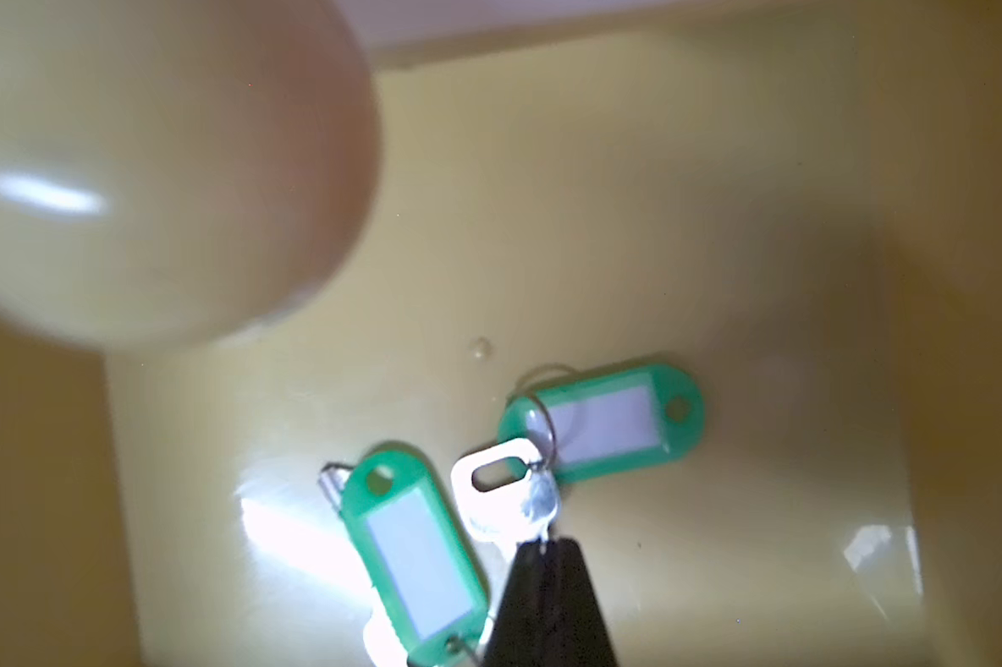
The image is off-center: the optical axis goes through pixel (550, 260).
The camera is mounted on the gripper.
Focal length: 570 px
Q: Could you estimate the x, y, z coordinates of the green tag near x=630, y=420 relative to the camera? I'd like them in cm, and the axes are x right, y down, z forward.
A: (1.9, 3.6, 13.3)
